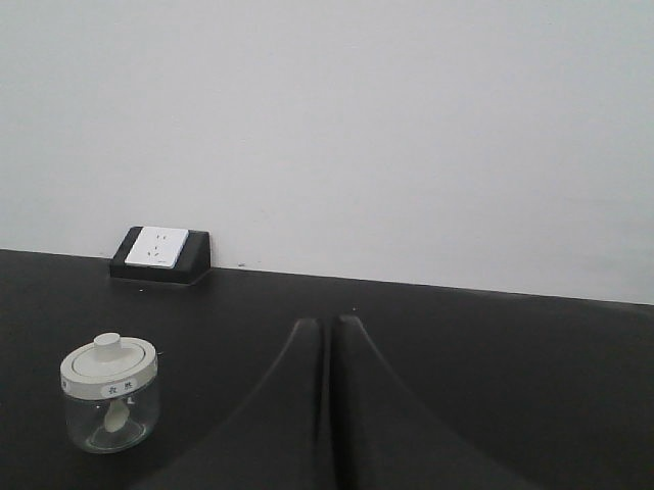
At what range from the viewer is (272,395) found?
85 mm

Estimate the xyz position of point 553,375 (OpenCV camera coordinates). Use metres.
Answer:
(0.273, 0.177, 0.616)

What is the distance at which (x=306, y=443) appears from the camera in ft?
0.230

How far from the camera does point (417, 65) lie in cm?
78.1

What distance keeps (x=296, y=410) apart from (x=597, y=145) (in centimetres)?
82.6

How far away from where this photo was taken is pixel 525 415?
0.535 metres

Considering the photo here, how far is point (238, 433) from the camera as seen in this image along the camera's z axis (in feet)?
0.242

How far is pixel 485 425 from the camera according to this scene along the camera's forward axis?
517mm

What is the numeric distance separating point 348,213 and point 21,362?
0.515 m

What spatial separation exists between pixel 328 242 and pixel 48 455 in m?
0.534

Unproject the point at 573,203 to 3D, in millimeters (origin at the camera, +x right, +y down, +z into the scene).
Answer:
(391, -40, 808)

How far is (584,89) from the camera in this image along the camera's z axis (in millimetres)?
755

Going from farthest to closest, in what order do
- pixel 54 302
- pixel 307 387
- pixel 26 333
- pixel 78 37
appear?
1. pixel 78 37
2. pixel 54 302
3. pixel 26 333
4. pixel 307 387

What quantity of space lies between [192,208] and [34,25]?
398 millimetres

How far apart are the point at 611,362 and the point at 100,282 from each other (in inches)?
30.24

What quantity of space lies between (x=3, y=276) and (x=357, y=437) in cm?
96.0

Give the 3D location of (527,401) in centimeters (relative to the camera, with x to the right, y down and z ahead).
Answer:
(22.0, 19.1, 56.0)

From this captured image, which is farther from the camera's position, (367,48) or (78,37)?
(78,37)

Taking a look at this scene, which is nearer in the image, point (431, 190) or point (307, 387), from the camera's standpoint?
point (307, 387)

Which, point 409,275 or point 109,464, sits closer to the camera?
point 109,464

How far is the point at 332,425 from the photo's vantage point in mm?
100

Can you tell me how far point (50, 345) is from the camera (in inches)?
25.43

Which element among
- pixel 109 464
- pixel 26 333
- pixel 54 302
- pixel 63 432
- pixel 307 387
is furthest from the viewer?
pixel 54 302
